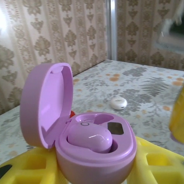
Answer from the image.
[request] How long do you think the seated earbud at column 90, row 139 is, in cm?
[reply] 2.1 cm.
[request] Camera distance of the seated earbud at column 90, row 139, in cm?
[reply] 6.4 cm.
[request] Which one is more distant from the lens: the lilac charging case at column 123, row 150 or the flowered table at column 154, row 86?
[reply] The flowered table.
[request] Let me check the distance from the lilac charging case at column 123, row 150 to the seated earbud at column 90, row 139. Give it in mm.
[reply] 15 mm.
